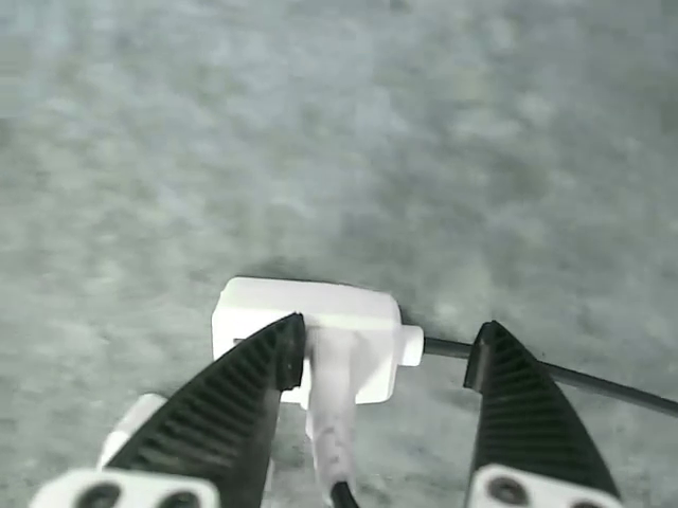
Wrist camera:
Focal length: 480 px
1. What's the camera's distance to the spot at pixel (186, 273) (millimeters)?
about 130 mm
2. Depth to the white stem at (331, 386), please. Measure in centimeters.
about 11.3 cm
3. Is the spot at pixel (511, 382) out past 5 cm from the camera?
yes
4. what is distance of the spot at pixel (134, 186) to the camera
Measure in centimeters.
about 11.9 cm
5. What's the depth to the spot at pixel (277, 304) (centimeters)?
about 12.7 cm
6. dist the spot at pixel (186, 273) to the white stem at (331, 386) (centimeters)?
about 5.0 cm
